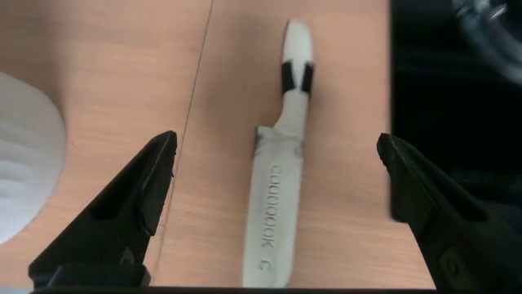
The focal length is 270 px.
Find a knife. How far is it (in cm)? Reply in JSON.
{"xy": [280, 203], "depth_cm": 23.5}
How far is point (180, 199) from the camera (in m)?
0.252
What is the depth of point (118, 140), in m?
0.269
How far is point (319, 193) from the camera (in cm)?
25.1
